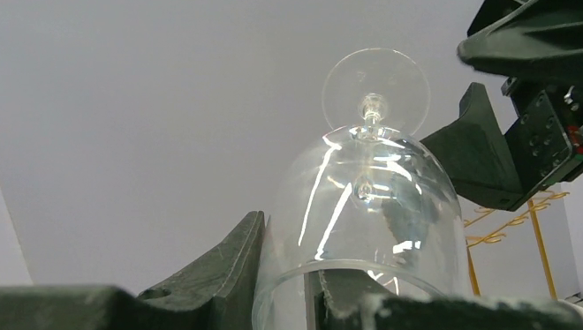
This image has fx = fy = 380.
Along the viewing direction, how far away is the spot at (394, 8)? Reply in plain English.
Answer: From where the picture was taken, the spot at (394, 8) is about 79.3cm away.
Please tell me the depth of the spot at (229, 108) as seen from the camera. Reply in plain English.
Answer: In this image, the depth of the spot at (229, 108) is roughly 71.9cm.
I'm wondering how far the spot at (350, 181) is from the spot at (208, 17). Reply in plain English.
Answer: Measured in 3D, the distance from the spot at (208, 17) to the spot at (350, 181) is 67.1cm.
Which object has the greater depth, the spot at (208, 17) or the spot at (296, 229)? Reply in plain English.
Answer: Comparing how far the spot at (208, 17) and the spot at (296, 229) are from the camera, the farther is the spot at (208, 17).
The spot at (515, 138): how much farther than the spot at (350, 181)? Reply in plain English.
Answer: The difference in camera distance, the spot at (515, 138) minus the spot at (350, 181), is 12.2cm.
